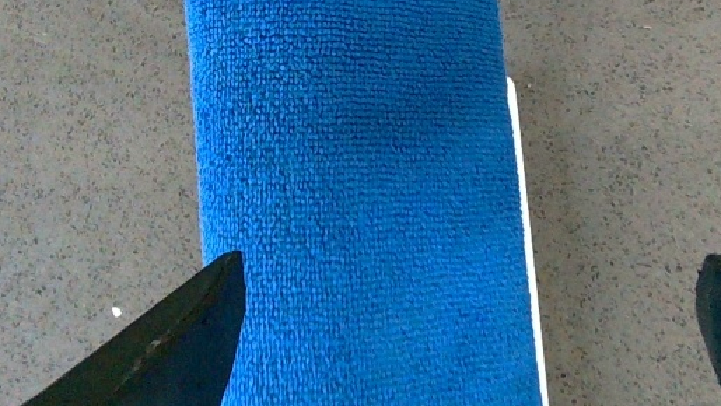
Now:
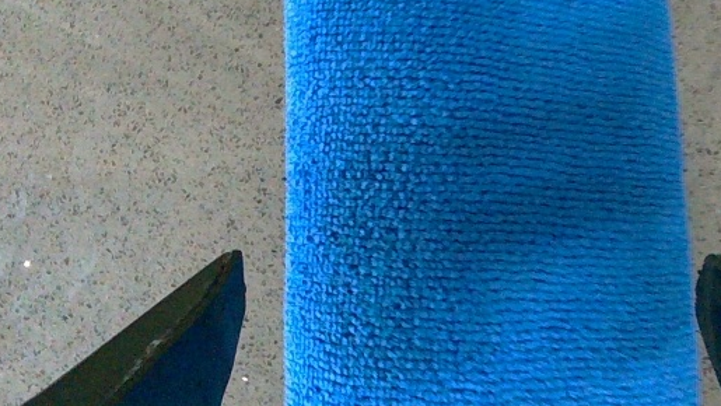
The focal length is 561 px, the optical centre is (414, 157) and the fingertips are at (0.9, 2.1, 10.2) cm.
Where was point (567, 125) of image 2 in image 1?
[404, 63]
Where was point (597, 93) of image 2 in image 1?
[427, 37]
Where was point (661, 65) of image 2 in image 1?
[483, 13]
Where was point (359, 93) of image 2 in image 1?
[240, 50]
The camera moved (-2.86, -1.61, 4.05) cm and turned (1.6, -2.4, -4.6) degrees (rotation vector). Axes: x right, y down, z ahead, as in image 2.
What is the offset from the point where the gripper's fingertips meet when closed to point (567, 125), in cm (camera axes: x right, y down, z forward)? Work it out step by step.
Match in image 1: (404, 63)
Lens distortion: small
Corrected for the turn = (404, 63) rotated by (-1.6, 2.4, 4.6) degrees = (434, 79)
Parallax in x = 434 - 567 = -133 px
Pixels from centre = 434 - 414 = 20 px
Depth = (focal length * move right - pixels from centre * move ahead) / parallax = (561 * (-2.86) - 20 * 4.05) / (-133) = (-1604.46 - 81) / (-133) = -1685.46 / (-133) = 12.7 cm
Right of the camera = (x - centre x) * depth / focal length = (567 - 414) * 12.7 / 561 = 3.5 cm
Down from the camera = (y - centre y) * depth / focal length = (125 - 157) * 12.7 / 561 = -0.7 cm
From the fingertips = (right, down, depth) - fingertips = (3.5, -0.7, 12.7) - (0.9, 2.1, 10.2) = (2.6, -2.8, 2.5) cm
Between the fingers? no
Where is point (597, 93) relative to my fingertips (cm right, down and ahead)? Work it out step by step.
Match in image 1: (427, 37)
Lens distortion: small
Corrected for the turn = (427, 37) rotated by (-1.6, 2.4, 4.6) degrees = (459, 55)
Parallax in x = 459 - 597 = -138 px
Pixels from centre = 459 - 414 = 45 px
Depth = (focal length * move right - pixels from centre * move ahead) / parallax = (561 * (-2.86) - 45 * 4.05) / (-138) = (-1604.46 - 182.25) / (-138) = -1786.71 / (-138) = 12.9 cm
Right of the camera = (x - centre x) * depth / focal length = (597 - 414) * 12.9 / 561 = 4.2 cm
Down from the camera = (y - centre y) * depth / focal length = (93 - 157) * 12.9 / 561 = -1.5 cm
From the fingertips = (right, down, depth) - fingertips = (4.2, -1.5, 12.9) - (0.9, 2.1, 10.2) = (3.3, -3.6, 2.7) cm
Between the fingers? no
